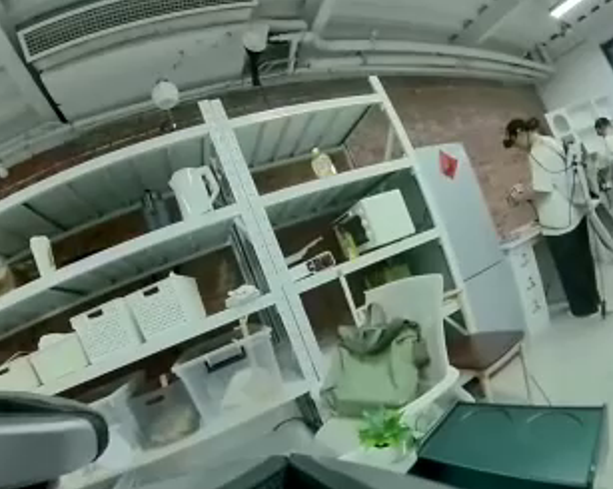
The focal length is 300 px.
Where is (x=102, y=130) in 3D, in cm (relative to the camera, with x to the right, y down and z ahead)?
(-135.9, -82.8, 179.6)

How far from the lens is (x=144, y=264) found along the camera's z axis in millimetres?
1450

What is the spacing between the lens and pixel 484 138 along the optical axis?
9.507 ft

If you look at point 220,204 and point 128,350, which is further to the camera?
point 220,204

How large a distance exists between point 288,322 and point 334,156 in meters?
1.385

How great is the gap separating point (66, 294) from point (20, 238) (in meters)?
0.485

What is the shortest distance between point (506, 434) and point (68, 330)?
2019mm

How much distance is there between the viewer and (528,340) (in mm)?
1841

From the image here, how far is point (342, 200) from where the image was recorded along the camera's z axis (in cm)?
203.1

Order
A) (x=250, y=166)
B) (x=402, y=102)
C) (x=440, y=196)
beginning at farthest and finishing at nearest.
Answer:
1. (x=402, y=102)
2. (x=250, y=166)
3. (x=440, y=196)

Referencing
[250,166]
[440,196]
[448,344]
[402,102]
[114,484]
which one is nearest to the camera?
[114,484]

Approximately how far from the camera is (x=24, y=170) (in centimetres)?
157.7

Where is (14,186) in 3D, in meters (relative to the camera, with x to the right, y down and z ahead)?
(-1.919, -0.480, 1.530)

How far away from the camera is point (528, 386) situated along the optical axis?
1.226 metres

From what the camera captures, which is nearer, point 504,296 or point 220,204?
point 220,204

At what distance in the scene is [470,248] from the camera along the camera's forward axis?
1.714 meters

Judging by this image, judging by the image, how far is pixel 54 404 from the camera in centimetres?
10.9

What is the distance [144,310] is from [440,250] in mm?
1561

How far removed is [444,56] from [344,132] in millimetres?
1590

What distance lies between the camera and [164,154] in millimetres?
1381

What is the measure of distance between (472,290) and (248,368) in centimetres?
136.5

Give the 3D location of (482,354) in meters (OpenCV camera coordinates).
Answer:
(0.829, 0.482, 1.238)

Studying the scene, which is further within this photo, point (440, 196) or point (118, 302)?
point (440, 196)
